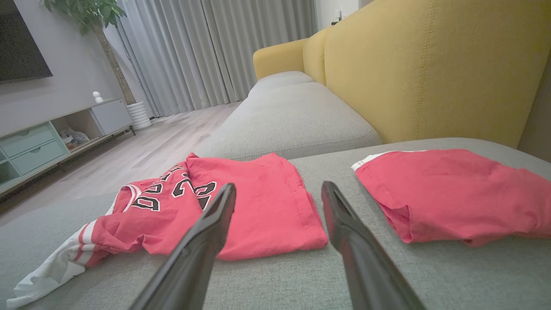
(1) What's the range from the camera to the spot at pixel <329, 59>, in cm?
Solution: 124.7 cm
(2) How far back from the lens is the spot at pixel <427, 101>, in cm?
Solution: 47.7 cm
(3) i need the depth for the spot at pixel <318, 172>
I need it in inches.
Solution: 13.4 in
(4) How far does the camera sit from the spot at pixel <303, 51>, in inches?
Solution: 91.8 in
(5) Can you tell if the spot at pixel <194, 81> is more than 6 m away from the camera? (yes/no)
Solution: no
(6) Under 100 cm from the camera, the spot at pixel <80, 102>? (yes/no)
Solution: no
